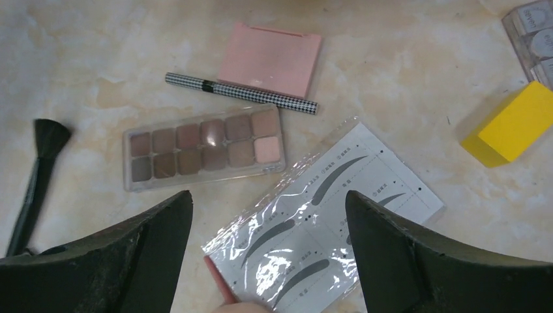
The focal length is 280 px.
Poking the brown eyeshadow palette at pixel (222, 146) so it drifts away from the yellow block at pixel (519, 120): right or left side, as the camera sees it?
right

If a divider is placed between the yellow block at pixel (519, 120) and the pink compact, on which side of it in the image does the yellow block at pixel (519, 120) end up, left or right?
right

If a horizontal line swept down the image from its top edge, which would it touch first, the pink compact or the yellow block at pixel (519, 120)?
the pink compact

